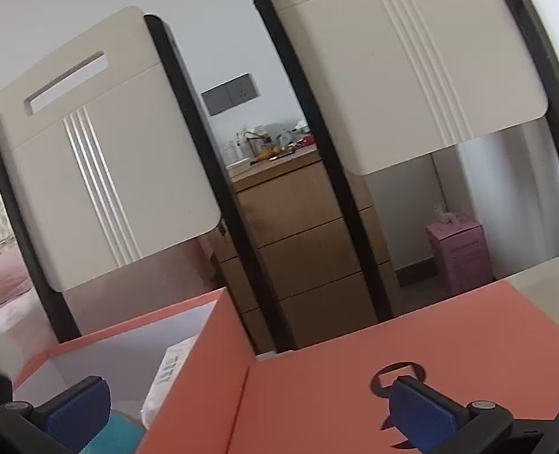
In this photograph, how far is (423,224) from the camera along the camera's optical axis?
142.0 centimetres

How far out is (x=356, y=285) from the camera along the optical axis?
1050 millimetres

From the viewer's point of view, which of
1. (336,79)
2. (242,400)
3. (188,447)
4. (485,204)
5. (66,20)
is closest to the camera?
(188,447)

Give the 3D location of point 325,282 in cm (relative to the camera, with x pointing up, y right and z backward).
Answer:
(-13.5, 11.3, -105.0)

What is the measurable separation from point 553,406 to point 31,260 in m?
0.661

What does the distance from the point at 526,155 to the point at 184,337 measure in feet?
2.152

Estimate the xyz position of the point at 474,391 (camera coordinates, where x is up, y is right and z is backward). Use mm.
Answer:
(-119, 148, -285)

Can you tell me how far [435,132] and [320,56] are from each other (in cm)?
16.5

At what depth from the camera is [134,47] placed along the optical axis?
1.723ft

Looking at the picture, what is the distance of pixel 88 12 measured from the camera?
1312mm

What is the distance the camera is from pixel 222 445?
32.5 cm

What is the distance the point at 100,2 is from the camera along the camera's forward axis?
4.273 ft

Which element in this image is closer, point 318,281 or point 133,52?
point 133,52

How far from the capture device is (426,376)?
1.074 feet

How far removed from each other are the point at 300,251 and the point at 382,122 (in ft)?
1.859

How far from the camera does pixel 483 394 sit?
0.908 ft

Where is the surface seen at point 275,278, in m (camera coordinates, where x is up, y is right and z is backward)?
(-0.125, -0.010, -1.048)

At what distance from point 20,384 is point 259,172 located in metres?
0.682

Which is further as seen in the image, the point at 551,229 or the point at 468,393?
the point at 551,229

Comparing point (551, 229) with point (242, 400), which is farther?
point (551, 229)

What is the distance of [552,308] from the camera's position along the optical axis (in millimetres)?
391

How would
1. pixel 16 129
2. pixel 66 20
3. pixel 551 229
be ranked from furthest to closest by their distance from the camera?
pixel 66 20 > pixel 551 229 > pixel 16 129

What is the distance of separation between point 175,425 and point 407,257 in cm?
127.0
